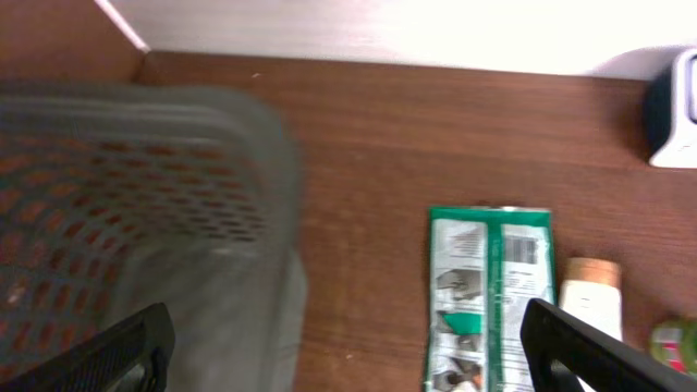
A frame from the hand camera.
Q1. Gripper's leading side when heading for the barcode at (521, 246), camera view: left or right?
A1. right

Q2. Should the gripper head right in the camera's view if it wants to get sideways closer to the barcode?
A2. yes

